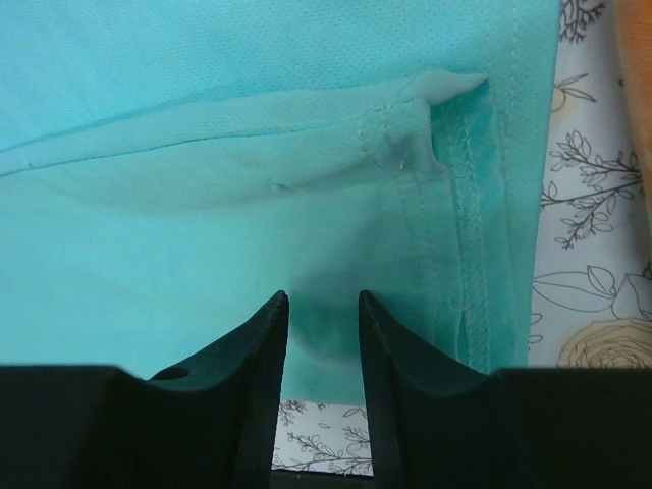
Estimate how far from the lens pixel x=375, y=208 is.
~13.4 cm

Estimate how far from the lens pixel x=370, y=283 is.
~15.0 cm

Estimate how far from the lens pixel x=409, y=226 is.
~13.4 cm

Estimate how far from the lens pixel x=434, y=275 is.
~13.9 cm

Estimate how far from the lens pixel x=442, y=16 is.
~10.6 cm

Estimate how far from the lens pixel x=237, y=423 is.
~6.5 cm

